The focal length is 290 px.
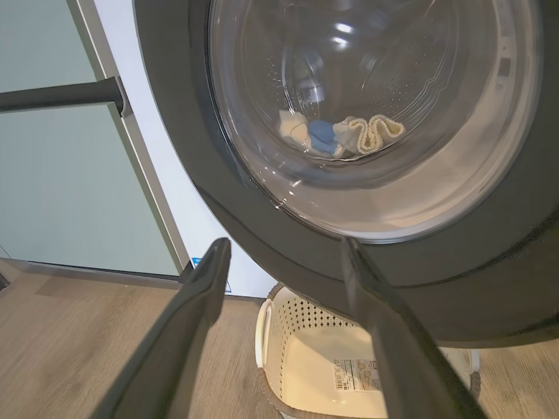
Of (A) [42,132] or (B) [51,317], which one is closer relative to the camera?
(A) [42,132]

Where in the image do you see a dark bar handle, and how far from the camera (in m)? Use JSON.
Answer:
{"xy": [30, 99], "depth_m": 0.425}

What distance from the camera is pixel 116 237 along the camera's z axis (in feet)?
1.955

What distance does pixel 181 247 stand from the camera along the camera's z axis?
1.948 feet

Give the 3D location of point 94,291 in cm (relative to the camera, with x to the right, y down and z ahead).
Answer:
(-49.6, 22.2, 77.0)

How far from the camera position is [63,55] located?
0.369 m

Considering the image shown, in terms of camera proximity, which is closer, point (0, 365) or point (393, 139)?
point (393, 139)

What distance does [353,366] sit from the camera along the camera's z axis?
1.686ft

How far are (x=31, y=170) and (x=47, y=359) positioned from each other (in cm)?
42.5

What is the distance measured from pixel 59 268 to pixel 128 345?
415 millimetres

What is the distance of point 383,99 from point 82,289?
871 millimetres

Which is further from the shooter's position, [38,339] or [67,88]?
[38,339]

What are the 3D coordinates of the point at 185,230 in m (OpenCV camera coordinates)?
(-0.177, 0.040, 0.542)

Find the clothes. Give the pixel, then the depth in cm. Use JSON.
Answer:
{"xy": [342, 134], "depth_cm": 45.9}

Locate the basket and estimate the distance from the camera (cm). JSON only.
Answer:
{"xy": [292, 331], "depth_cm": 56.3}

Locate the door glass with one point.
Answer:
(381, 116)

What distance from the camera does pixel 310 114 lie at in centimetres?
43.7

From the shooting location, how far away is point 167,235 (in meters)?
0.568

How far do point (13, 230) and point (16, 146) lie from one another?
0.294 meters

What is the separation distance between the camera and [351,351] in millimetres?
535

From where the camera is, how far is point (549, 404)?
0.430 meters
